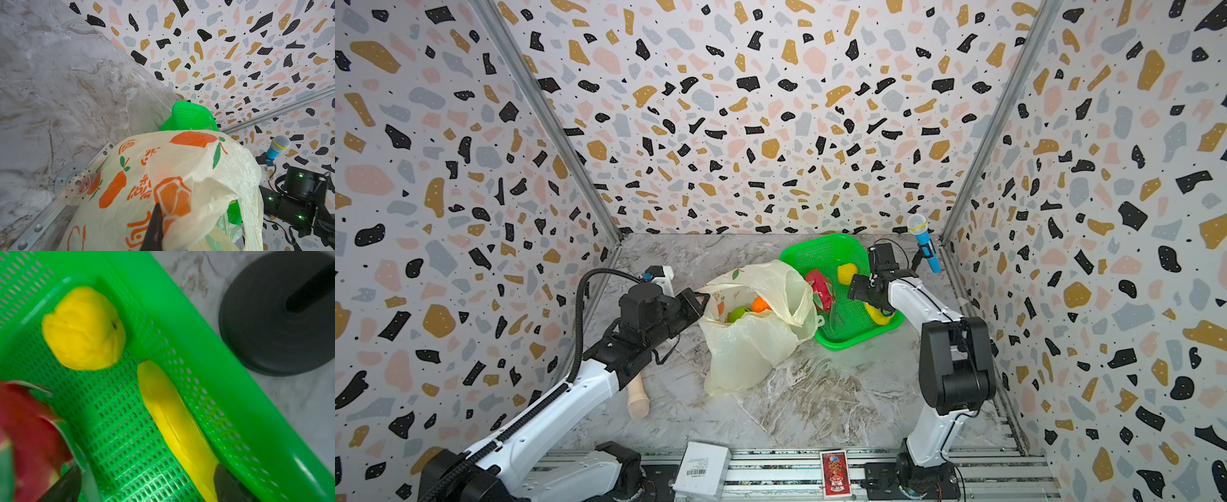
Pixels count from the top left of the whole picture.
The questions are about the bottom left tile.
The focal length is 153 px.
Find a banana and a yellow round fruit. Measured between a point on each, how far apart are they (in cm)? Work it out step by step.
Banana: pixel (176, 425), depth ≈ 13.6 cm
Yellow round fruit: pixel (84, 329), depth ≈ 13.0 cm
Offset in the image plane ≈ 11.1 cm
Depth offset = 13.6 − 13.0 = 0.6 cm
Total distance = √(offset in the image plane² + depth offset²) = √(11.1² + 0.6²) = 11.1 cm
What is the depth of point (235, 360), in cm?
7.1
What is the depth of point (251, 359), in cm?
14.8
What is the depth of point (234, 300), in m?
0.15
